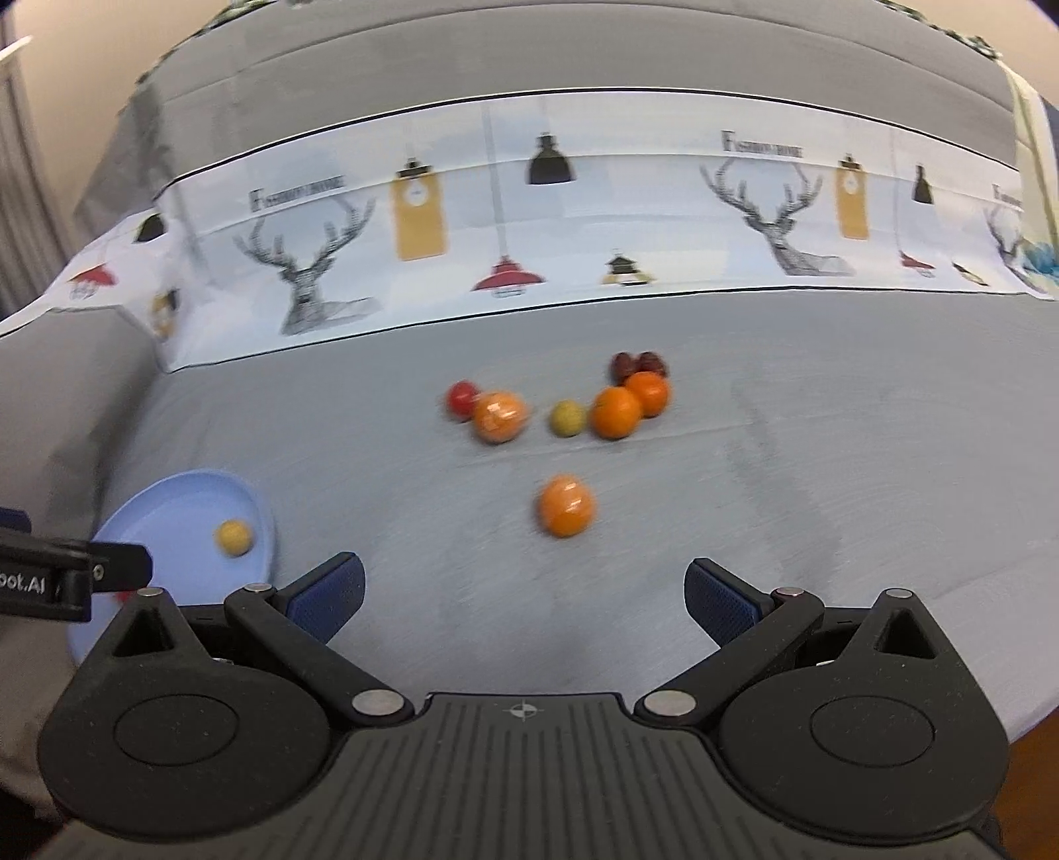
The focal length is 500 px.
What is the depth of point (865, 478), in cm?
30.7
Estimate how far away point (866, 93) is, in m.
0.465
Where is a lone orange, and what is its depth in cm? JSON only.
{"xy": [564, 505], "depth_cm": 30.1}
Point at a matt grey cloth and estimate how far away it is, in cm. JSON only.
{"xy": [762, 475], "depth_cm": 32.5}
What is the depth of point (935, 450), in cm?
31.4
